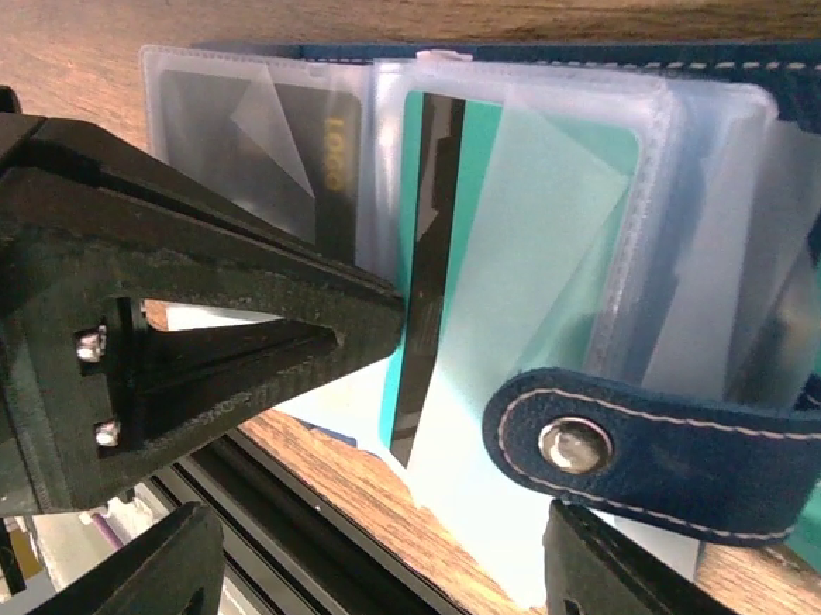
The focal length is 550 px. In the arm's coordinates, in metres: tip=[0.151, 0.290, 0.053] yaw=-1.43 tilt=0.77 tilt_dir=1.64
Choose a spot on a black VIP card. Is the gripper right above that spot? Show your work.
Black VIP card: pixel (272, 147)
Going straight down, the gripper lands at: (474, 470)
Offset right in the image ≈ -0.059 m
Offset up in the image ≈ 0.062 m
Image right, in the arm's axes = (cos(yaw), sin(yaw)) = (cos(-1.43), sin(-1.43)) = (0.140, -0.990)
Image up, in the arm's axes = (-sin(yaw), cos(yaw)) = (0.990, 0.140)
Move = offset right * image right + offset up * image up = -0.059 * (0.140, -0.990) + 0.062 * (0.990, 0.140) = (0.053, 0.067) m
Goal = tip + move = (0.151, 0.290) + (0.053, 0.067) = (0.204, 0.357) m
Distance to move = sqrt(0.053^2 + 0.067^2) = 0.085 m
Lined up (within 0.02 m)? 0.085 >= 0.02, so no
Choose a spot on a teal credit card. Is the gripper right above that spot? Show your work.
Teal credit card: pixel (451, 134)
Going straight down, the gripper lands at: (474, 470)
Offset right in the image ≈ -0.011 m
Offset up in the image ≈ 0.065 m
Image right, in the arm's axes = (cos(yaw), sin(yaw)) = (cos(-1.43), sin(-1.43)) = (0.140, -0.990)
Image up, in the arm's axes = (-sin(yaw), cos(yaw)) = (0.990, 0.140)
Move = offset right * image right + offset up * image up = -0.011 * (0.140, -0.990) + 0.065 * (0.990, 0.140) = (0.063, 0.020) m
Goal = tip + move = (0.151, 0.290) + (0.063, 0.020) = (0.214, 0.310) m
Distance to move = sqrt(0.063^2 + 0.020^2) = 0.066 m
Lined up (within 0.02 m)? 0.066 >= 0.02, so no
